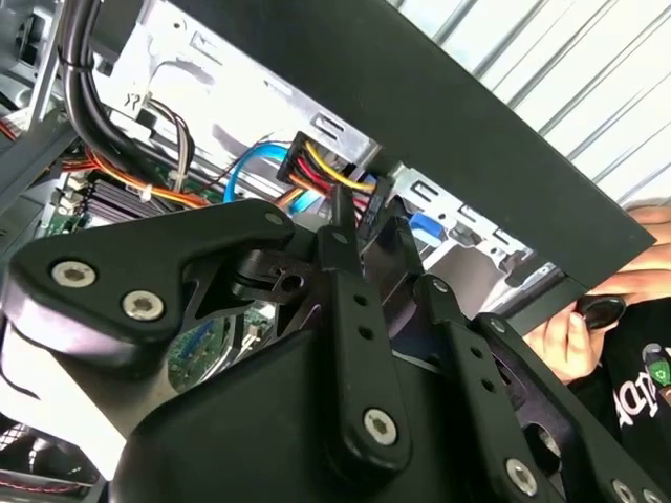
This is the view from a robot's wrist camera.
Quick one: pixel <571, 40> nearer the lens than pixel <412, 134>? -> No.
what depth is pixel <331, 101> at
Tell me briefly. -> It's 13.6 centimetres away.
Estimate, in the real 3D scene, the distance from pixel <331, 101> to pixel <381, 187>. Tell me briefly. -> About 3.4 centimetres.
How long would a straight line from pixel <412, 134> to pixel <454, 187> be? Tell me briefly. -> 2.9 centimetres
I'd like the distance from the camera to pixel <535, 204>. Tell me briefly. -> Around 16.6 centimetres.
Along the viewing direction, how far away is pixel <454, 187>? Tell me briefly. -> 15.9 centimetres from the camera.
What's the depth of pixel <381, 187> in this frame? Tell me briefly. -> Estimated at 14.8 centimetres.
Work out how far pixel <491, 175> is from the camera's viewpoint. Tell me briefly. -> It's about 15.6 centimetres away.
